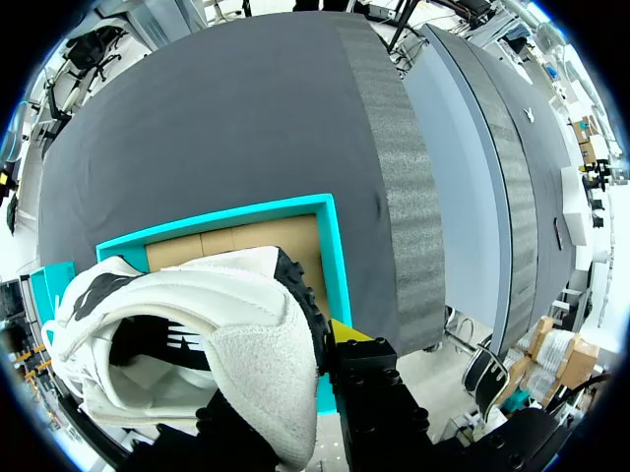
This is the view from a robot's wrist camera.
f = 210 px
the spot at 393,120 camera depth: 14.1 inches
distance from camera to the spot at 233,134: 13.2 inches
closer to viewer the spot at 150,219 vs the spot at 434,379: the spot at 150,219
real distance the spot at 269,85 to the spot at 152,145: 11.4 inches
distance from the spot at 150,219 to the spot at 298,156: 12.8 inches
